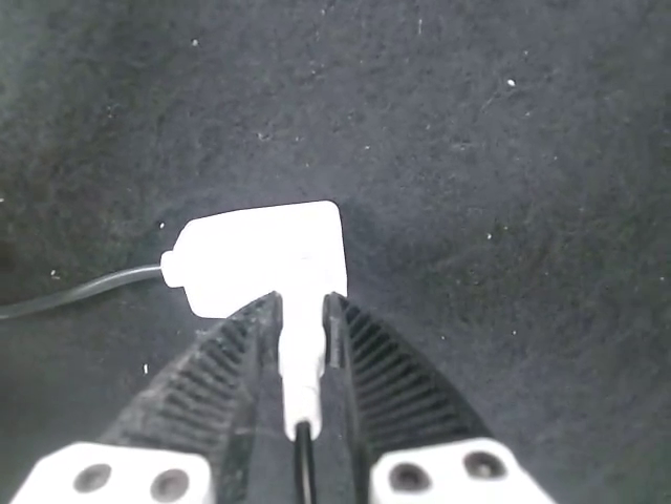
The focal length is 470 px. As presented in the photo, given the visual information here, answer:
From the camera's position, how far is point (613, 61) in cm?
11.4

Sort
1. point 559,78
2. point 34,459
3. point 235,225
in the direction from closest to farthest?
point 559,78
point 235,225
point 34,459

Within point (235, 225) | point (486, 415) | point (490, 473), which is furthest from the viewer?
point (486, 415)

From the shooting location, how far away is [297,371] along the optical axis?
4.56 inches

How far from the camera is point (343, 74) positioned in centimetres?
11.8

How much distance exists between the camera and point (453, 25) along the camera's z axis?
0.112m

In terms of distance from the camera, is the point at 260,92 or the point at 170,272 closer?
the point at 260,92

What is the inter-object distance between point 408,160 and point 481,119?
21 millimetres

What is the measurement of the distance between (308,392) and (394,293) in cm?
4.7

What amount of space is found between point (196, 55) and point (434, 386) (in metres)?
0.094

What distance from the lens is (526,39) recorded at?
0.371 feet

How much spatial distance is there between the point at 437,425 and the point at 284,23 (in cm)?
9.4

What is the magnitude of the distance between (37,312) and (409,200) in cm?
12.4

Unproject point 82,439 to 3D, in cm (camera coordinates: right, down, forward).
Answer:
(-9.4, 7.4, 18.2)

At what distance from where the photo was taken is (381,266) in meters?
0.142

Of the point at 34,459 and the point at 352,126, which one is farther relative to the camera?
the point at 34,459

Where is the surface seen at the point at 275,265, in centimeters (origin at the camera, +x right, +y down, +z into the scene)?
(-1.6, 0.6, 13.7)

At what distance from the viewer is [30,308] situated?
154 millimetres

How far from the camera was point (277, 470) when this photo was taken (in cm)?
18.5

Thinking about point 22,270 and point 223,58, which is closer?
point 223,58

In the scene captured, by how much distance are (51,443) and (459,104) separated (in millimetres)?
190

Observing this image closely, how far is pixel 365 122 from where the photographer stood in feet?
0.404

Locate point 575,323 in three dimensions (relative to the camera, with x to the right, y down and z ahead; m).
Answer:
(0.077, 0.025, 0.150)
